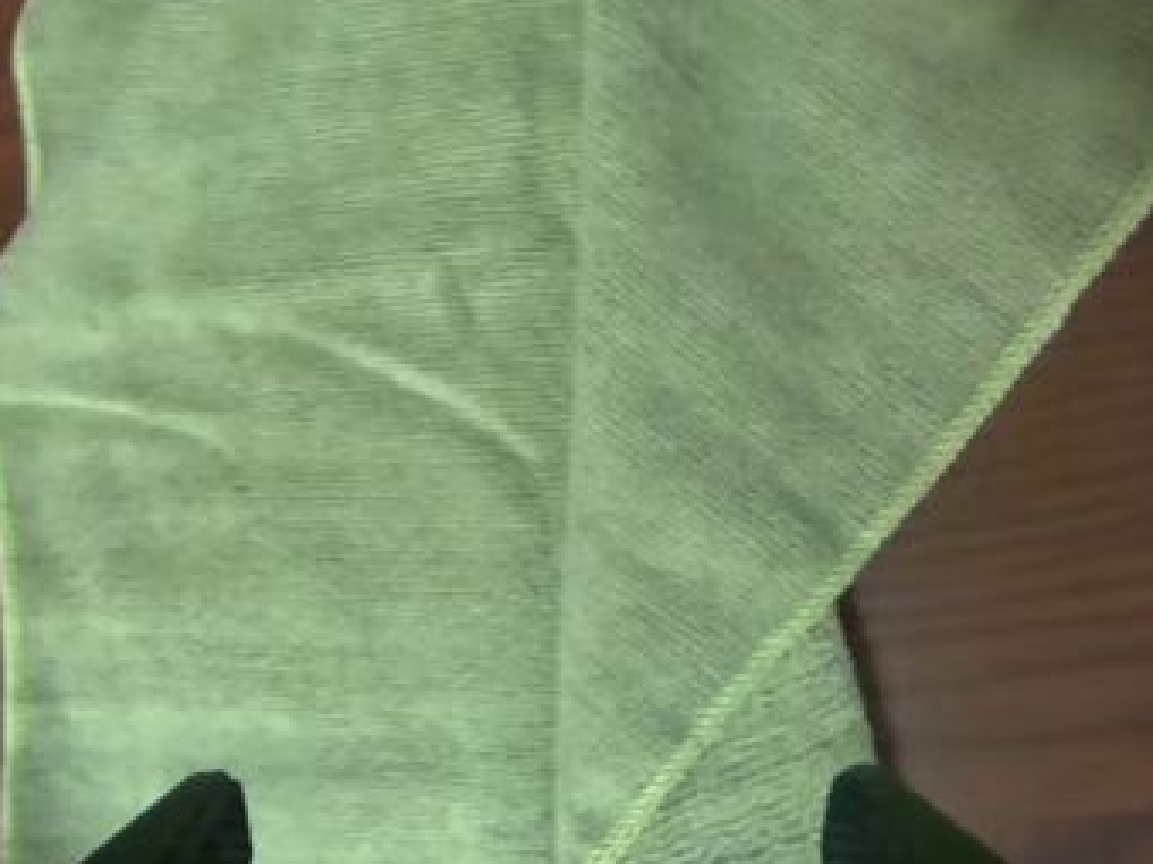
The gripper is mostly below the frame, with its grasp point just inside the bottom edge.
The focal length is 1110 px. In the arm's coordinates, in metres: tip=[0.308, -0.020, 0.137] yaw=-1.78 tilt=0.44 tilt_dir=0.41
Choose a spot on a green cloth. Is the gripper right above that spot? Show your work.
Green cloth: pixel (607, 161)
Spot straight below the gripper: (708, 565)
Offset right in the image ~ -0.022 m
Offset up in the image ~ 0.085 m
Image right, in the arm's axes = (cos(yaw), sin(yaw)) = (cos(-1.78), sin(-1.78)) = (-0.208, -0.978)
Image up, in the arm's axes = (-sin(yaw), cos(yaw)) = (0.978, -0.208)
Move = offset right * image right + offset up * image up = -0.022 * (-0.208, -0.978) + 0.085 * (0.978, -0.208) = (0.088, 0.004) m
New position = tip + move = (0.308, -0.020) + (0.088, 0.004) = (0.396, -0.016) m
Distance to move = sqrt(0.088**2 + 0.004**2) = 0.088 m
Lined up (within 0.02 m)? 0.088 >= 0.02, so no
